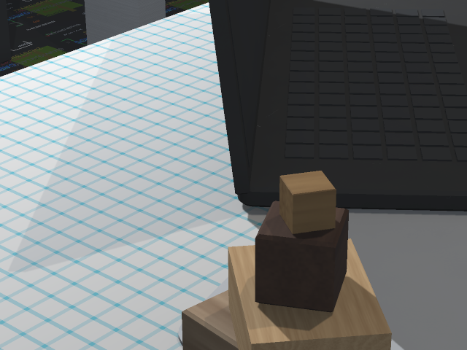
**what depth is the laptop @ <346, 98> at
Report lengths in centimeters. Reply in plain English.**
Maybe 74.6 cm.

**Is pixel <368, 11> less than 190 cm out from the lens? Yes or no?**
yes

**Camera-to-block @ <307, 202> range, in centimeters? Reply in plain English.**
Roughly 44.3 cm from the viewpoint.

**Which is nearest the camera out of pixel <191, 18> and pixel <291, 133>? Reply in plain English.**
Pixel <291, 133>, I think.

